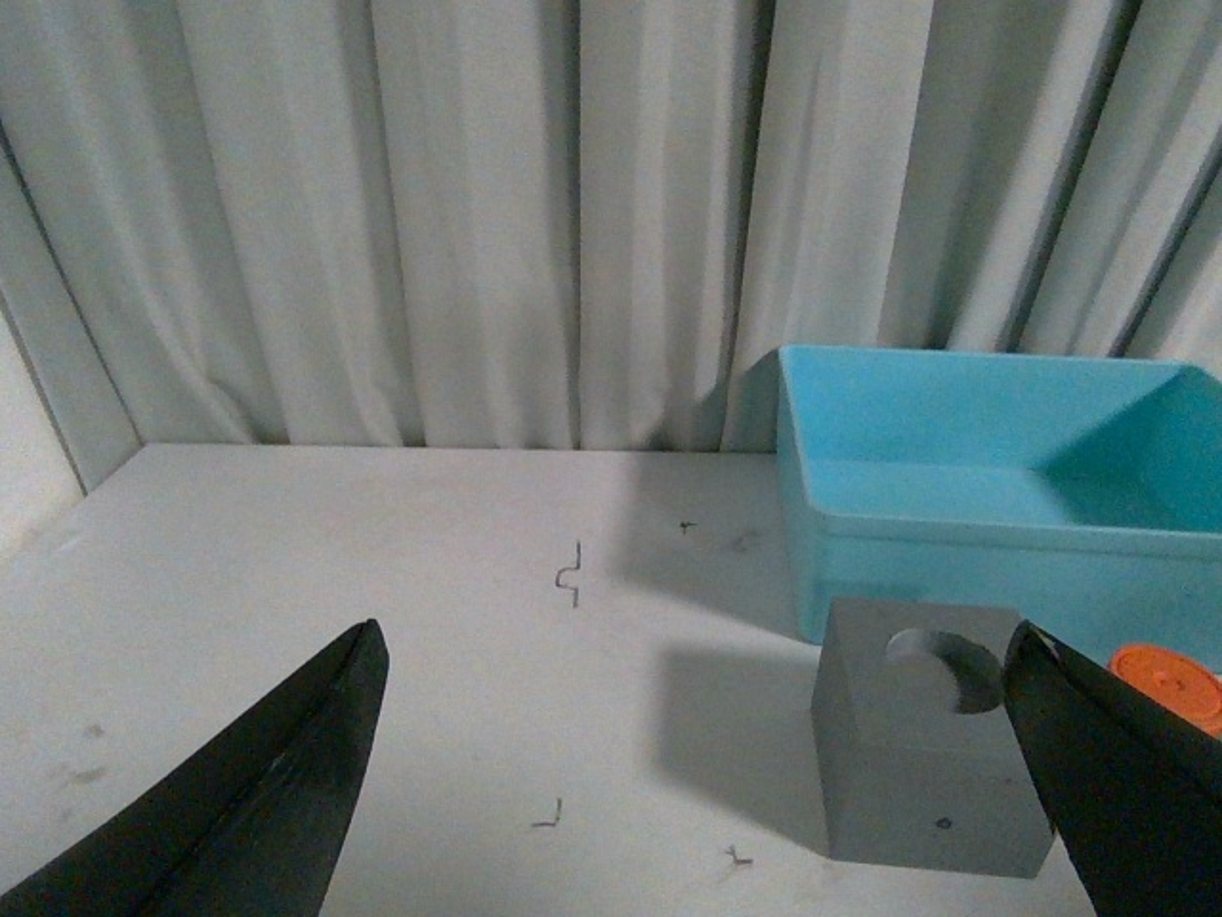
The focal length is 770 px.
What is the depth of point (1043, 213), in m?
0.552
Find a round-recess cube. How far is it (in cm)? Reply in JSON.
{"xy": [930, 734], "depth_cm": 30.8}
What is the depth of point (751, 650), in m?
0.466
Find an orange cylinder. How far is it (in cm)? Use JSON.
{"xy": [1169, 681], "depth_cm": 33.4}
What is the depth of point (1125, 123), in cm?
50.4
